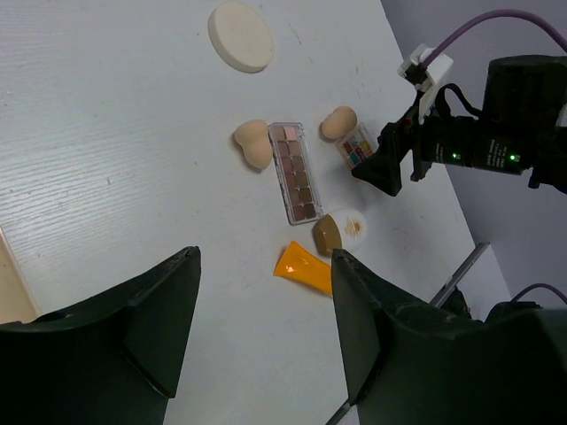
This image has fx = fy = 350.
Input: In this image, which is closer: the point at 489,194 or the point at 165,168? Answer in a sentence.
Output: Checking the point at 489,194 against the point at 165,168, the one with less depth is the point at 165,168.
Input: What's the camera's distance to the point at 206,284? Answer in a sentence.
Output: Measured from the camera, the point at 206,284 is 35.6 centimetres away.
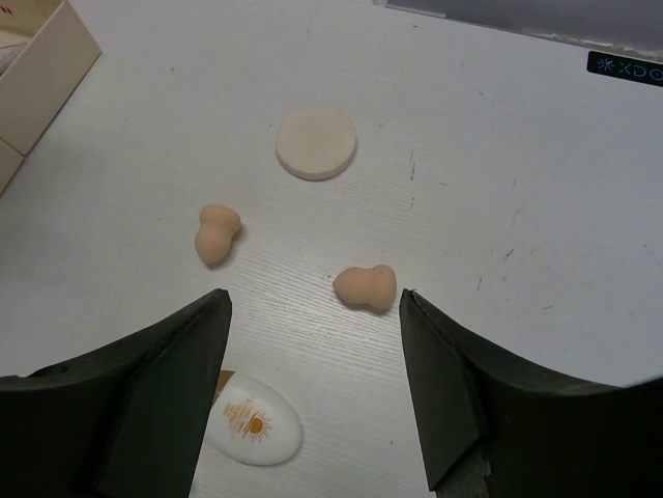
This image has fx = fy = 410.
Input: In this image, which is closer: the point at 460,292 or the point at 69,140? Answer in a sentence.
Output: Checking the point at 460,292 against the point at 69,140, the one with less depth is the point at 460,292.
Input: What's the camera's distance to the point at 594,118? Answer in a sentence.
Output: Measured from the camera, the point at 594,118 is 44.3 centimetres away.
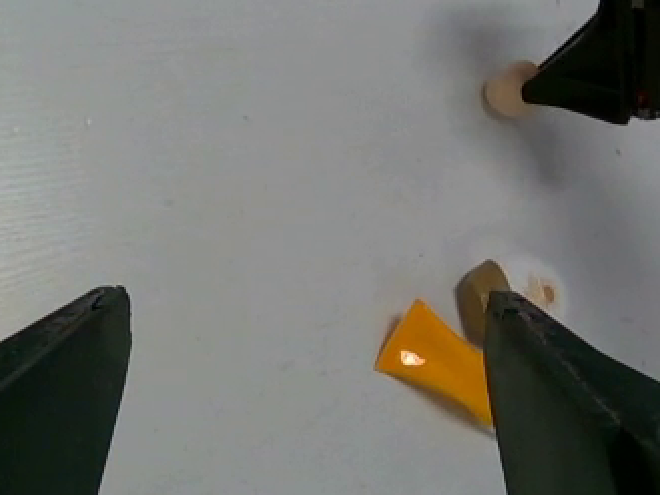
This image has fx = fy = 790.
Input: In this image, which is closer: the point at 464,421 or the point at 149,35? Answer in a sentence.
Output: Checking the point at 464,421 against the point at 149,35, the one with less depth is the point at 149,35.
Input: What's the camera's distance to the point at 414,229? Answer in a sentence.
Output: Measured from the camera, the point at 414,229 is 48.7 centimetres away.
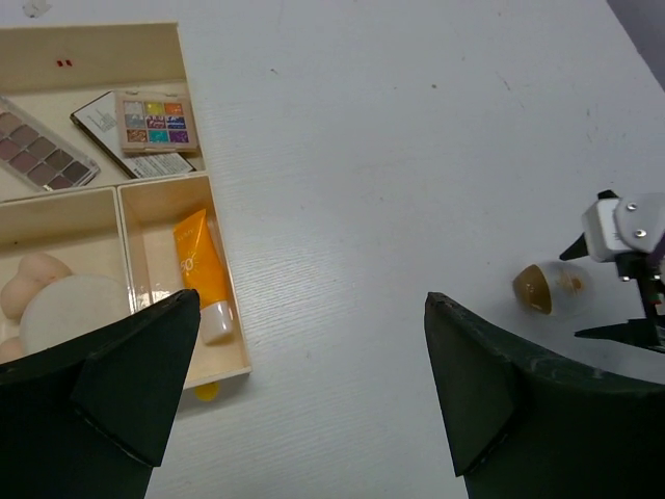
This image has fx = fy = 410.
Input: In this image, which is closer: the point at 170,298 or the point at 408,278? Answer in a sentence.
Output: Checking the point at 170,298 against the point at 408,278, the one with less depth is the point at 170,298.
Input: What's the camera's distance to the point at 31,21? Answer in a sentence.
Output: Measured from the camera, the point at 31,21 is 43.7 centimetres away.
